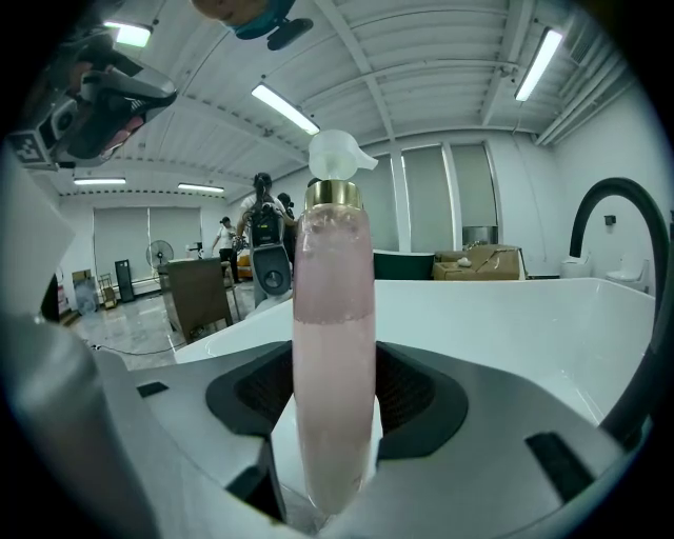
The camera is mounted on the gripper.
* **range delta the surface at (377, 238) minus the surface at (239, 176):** -0.47 metres.
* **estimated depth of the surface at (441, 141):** 2.10 metres.
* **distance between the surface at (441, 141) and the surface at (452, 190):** 0.96 metres.
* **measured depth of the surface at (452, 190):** 2.20 metres.
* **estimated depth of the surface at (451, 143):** 2.05 metres.
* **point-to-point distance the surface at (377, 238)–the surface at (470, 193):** 1.89 metres.
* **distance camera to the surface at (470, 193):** 2.11 metres.
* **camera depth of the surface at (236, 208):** 4.54 metres.
